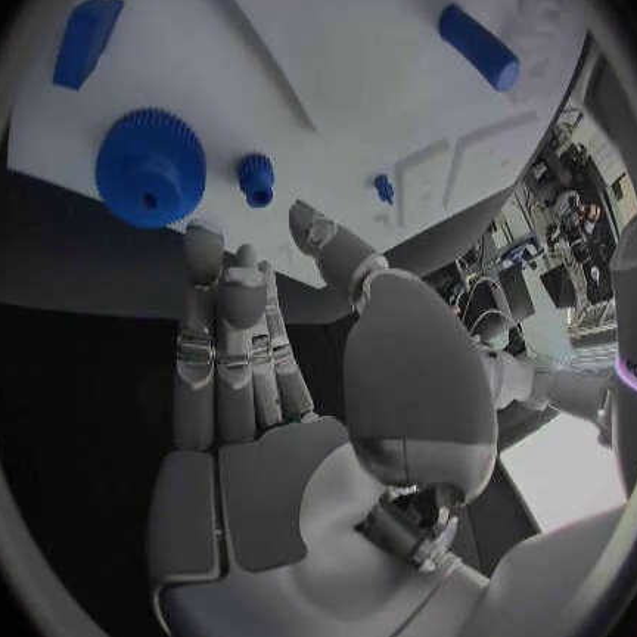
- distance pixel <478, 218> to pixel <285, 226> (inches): 16
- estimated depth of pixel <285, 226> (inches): 7
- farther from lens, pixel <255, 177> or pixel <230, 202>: pixel <230, 202>
